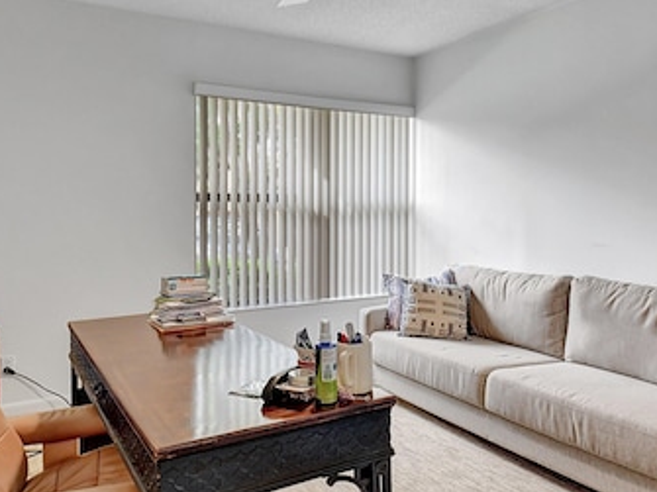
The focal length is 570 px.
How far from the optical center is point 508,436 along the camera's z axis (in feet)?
9.76

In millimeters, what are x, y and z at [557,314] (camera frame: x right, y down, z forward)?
(1362, 402, 3437)

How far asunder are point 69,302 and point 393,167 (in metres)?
2.83

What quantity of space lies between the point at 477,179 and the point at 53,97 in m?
3.09

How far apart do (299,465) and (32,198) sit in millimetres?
2890

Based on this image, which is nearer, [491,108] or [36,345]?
[36,345]

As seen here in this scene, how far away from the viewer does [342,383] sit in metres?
1.53

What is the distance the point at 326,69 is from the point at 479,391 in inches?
110

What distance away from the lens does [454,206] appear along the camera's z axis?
4.70 meters

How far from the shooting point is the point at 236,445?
133 centimetres

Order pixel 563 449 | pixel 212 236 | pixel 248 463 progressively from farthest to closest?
pixel 212 236 → pixel 563 449 → pixel 248 463

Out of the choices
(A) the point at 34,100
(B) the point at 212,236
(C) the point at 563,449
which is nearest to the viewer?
(C) the point at 563,449

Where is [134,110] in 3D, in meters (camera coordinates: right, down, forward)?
(-1.32, -0.92, 3.81)

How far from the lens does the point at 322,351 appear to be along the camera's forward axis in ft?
4.88

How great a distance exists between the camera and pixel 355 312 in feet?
16.0

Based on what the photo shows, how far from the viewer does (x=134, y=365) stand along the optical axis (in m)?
1.84

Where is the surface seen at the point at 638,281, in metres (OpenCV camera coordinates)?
(1.82, 0.20, 3.41)

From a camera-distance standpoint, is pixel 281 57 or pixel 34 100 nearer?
pixel 34 100

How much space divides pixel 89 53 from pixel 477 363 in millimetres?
3081

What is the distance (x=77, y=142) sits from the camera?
12.0 feet

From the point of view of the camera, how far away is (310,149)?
14.9 ft

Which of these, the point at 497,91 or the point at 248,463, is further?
the point at 497,91

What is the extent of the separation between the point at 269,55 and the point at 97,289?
212 cm
